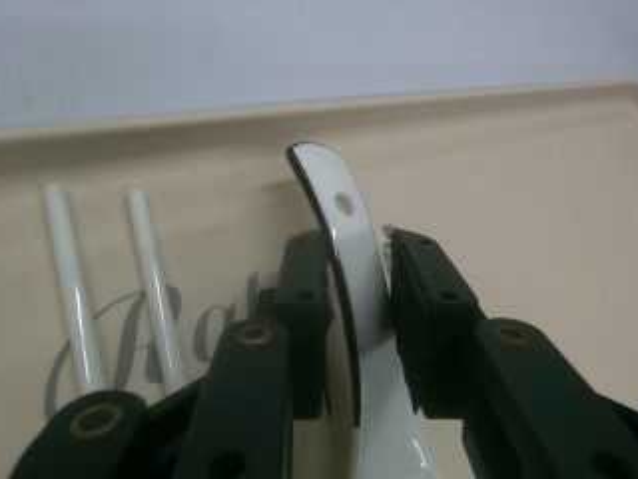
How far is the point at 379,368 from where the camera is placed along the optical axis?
0.289ft

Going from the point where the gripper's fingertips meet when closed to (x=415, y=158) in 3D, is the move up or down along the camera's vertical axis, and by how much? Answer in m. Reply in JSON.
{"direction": "up", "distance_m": 0.037}

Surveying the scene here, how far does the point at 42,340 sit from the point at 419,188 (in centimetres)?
11.9

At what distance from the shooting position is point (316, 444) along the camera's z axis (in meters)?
0.09

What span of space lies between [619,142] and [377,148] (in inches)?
7.15

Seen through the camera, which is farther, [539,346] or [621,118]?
[621,118]

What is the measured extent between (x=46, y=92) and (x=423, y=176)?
0.382 ft

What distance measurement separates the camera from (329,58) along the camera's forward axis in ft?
0.52

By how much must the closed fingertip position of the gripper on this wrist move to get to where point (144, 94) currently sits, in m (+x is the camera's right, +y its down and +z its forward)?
(-0.057, -0.047, 0.004)

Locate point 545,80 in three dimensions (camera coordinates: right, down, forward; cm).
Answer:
(12.3, -8.6, 23.4)

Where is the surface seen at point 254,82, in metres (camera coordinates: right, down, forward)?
(-0.021, -0.050, 0.137)

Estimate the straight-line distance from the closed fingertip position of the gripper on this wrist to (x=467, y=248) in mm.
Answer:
60

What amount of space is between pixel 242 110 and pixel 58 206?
2.01 inches

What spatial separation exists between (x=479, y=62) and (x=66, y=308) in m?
0.20

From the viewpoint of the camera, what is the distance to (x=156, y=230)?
0.10 metres

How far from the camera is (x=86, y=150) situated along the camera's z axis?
0.10 meters

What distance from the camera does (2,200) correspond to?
8.9 cm

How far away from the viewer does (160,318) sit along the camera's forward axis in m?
0.10

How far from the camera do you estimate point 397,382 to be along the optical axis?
0.298 feet

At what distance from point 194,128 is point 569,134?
0.639ft

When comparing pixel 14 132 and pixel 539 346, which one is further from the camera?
pixel 14 132

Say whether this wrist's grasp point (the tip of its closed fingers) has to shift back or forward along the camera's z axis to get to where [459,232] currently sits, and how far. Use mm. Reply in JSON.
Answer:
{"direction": "forward", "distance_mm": 41}

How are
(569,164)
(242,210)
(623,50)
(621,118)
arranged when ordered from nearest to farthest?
(242,210) < (569,164) < (621,118) < (623,50)

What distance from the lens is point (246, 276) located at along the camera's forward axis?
110mm

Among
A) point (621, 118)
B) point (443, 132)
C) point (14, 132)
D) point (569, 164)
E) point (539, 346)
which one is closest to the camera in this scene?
point (539, 346)

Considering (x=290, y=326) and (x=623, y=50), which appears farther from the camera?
(x=623, y=50)

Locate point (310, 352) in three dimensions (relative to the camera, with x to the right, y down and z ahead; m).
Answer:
(-0.002, 0.019, 0.071)
